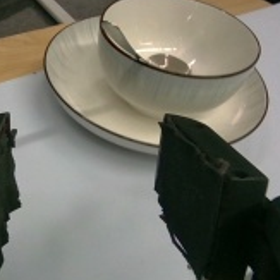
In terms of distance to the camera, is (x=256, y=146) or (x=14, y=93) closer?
(x=14, y=93)

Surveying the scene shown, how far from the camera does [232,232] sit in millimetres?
84

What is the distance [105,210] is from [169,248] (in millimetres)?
45

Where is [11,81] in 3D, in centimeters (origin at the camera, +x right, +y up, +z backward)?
(-11.3, 5.2, -31.4)

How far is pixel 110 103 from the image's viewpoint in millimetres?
308

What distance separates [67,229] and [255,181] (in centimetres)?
17.2

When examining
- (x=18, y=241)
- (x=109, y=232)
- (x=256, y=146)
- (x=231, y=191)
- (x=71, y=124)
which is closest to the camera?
(x=231, y=191)

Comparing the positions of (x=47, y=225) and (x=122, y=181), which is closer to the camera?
(x=47, y=225)

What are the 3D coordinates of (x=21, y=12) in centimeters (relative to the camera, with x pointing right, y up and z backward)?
(-52.9, 57.6, -160.4)

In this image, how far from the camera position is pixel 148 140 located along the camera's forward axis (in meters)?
0.283

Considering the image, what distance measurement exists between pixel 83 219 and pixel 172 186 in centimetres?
14.9

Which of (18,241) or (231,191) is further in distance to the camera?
(18,241)

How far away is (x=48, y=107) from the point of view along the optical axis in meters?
0.302

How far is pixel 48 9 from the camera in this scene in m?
1.609

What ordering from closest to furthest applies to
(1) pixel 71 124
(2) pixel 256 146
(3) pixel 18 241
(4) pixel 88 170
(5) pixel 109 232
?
1. (3) pixel 18 241
2. (5) pixel 109 232
3. (4) pixel 88 170
4. (1) pixel 71 124
5. (2) pixel 256 146

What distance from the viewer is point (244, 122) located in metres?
0.298

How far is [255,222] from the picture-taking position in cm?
8.3

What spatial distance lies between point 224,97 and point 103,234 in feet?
0.410

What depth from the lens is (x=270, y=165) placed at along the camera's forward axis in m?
0.314

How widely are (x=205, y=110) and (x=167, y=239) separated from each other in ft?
0.320

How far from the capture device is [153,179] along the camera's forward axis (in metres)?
0.276

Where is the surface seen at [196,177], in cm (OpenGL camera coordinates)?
(1.2, -0.8, -8.9)
